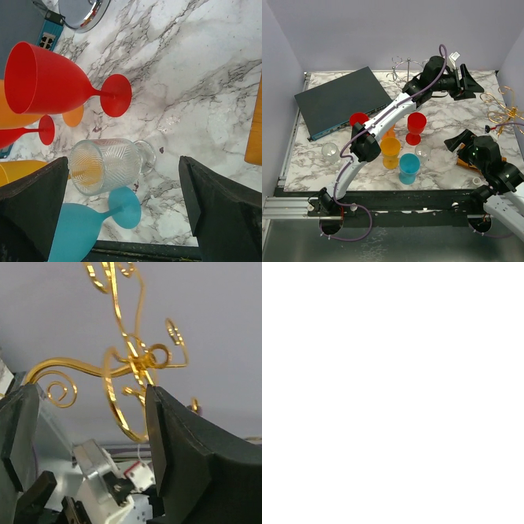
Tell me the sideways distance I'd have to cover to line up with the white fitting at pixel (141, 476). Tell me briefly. Estimate: 4 cm to the right.
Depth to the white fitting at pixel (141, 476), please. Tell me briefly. About 26 cm from the camera.
